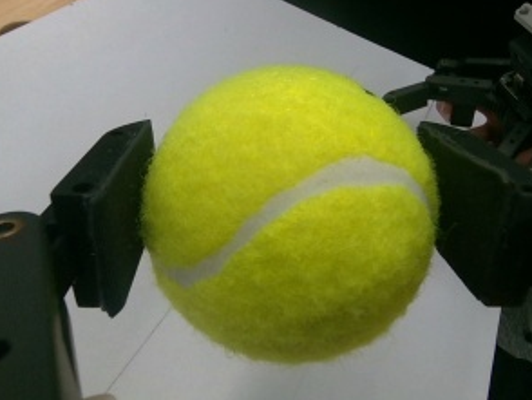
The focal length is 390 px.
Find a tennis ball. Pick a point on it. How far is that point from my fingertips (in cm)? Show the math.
Where the fingertips would meet: at (275, 165), depth ≈ 10.8 cm
Tennis ball: at (288, 214), depth ≈ 7.3 cm
Ahead = object depth - fingertip depth = 7.3 - 10.8 = -3.5 cm
Right of the fingertips ≈ 0.1 cm
Down from the fingertips ≈ 1.1 cm
Total distance = sqrt(ahead^2 + right^2 + down^2) = sqrt((-3.5)^2 + 0.1^2 + 1.1^2) = 3.7 cm
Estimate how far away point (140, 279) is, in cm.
25.9
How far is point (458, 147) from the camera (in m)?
0.093
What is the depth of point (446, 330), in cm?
27.9
